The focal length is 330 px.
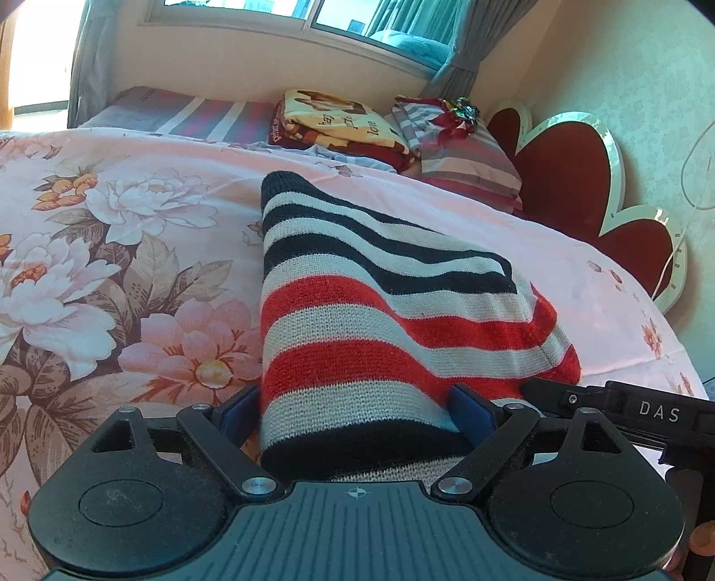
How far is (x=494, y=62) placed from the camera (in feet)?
4.441

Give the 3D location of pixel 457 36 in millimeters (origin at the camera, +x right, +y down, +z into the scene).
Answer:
(505, -1395, 1218)

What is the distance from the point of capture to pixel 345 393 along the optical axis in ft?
0.379

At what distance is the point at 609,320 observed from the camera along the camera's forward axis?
35.1 centimetres

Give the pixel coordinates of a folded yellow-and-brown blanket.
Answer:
[340, 121]

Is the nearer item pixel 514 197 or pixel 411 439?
pixel 411 439

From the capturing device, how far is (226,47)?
44.19 inches

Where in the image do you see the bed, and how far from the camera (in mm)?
(112, 148), 223 mm

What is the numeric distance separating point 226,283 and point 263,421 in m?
0.113

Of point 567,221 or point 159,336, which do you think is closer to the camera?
point 159,336

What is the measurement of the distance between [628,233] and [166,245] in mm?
1317

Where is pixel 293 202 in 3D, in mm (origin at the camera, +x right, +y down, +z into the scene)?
(-39, -64, 190)

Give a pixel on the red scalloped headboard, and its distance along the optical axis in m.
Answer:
(577,179), 1.096 m

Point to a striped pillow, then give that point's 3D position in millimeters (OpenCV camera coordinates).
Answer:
[469, 161], at (406, -543, 1088)

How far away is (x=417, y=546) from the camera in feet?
0.149

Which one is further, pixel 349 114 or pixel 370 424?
pixel 349 114

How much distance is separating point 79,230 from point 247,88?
5.106 ft

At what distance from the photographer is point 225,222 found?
22.5 centimetres

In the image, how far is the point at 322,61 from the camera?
4.248ft

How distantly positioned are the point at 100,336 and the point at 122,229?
8.6 cm

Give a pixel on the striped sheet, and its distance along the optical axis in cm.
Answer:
(210, 116), 107.3 cm

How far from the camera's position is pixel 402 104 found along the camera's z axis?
1.351 metres
